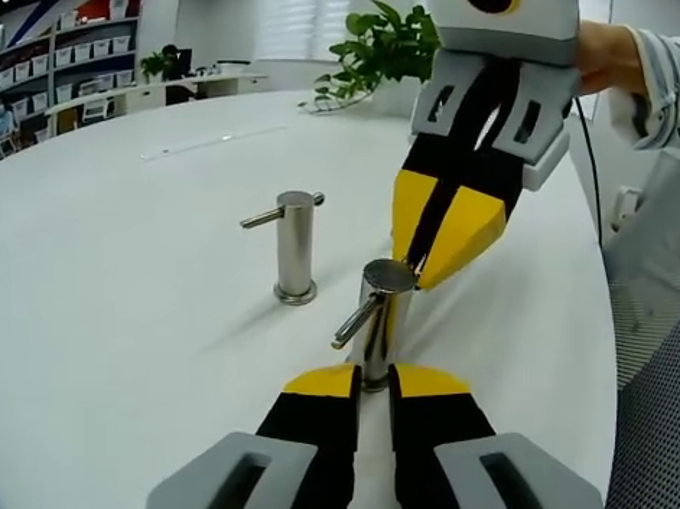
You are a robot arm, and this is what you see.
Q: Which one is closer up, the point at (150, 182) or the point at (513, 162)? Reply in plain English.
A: Of the point at (150, 182) and the point at (513, 162), the lower depth value goes to the point at (513, 162).
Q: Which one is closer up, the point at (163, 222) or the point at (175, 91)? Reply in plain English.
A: Of the point at (163, 222) and the point at (175, 91), the lower depth value goes to the point at (163, 222).
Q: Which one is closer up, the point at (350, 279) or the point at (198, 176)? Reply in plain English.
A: Of the point at (350, 279) and the point at (198, 176), the lower depth value goes to the point at (350, 279).
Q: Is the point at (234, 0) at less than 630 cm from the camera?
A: Yes
